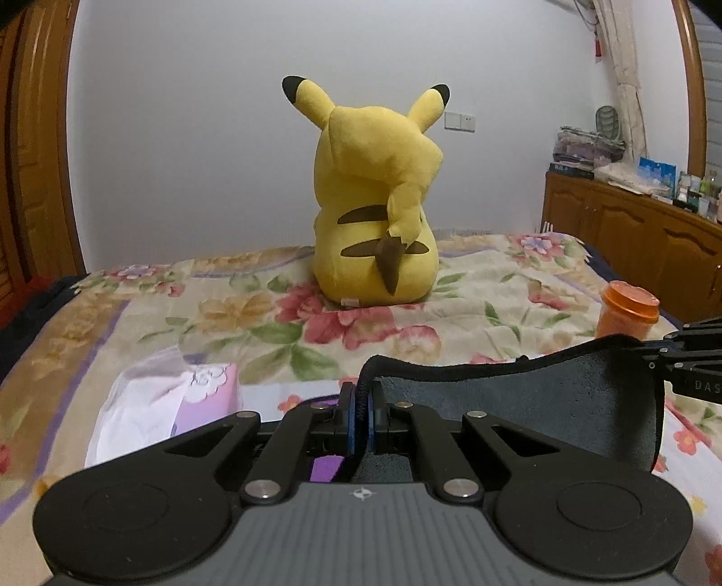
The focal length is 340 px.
**Question:** Give the pixel coordinates of the pink tissue pack. It may not be in the frame, in which case answer "unknown".
**Answer:** (181, 401)

**Question:** How far does the camera sit from the yellow Pikachu plush in inches? Digits only. It may not be in the frame, in which case answer "unknown".
**Answer:** 21

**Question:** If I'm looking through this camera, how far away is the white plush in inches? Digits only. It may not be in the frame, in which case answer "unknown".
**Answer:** unknown

**Question:** Find the flowered bedspread and give the pixel. It may not be in the frame, in which case answer "unknown".
**Answer:** (271, 325)

